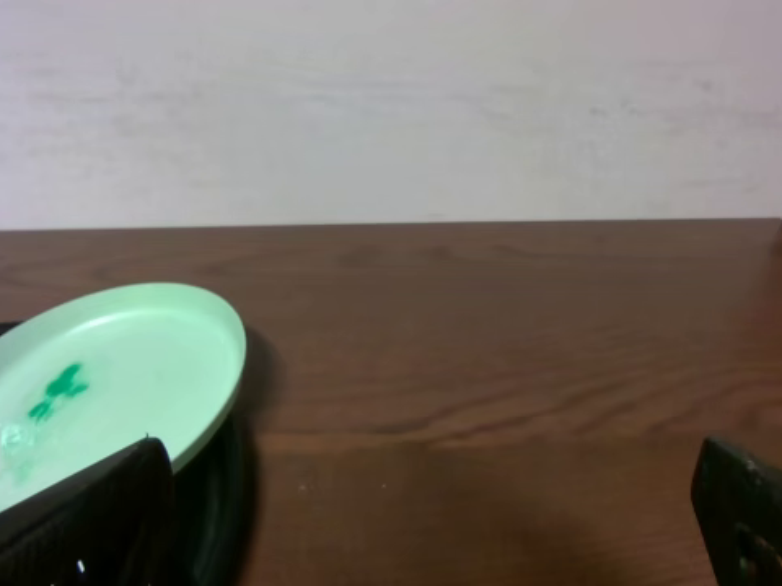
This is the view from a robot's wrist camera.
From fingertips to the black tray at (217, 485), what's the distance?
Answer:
22.2 cm.
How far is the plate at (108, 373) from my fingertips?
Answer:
30.7 cm.
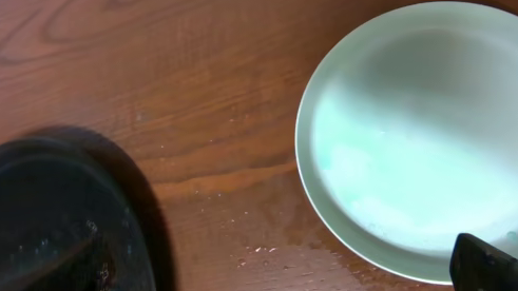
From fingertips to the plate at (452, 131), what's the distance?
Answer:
19.6 cm.
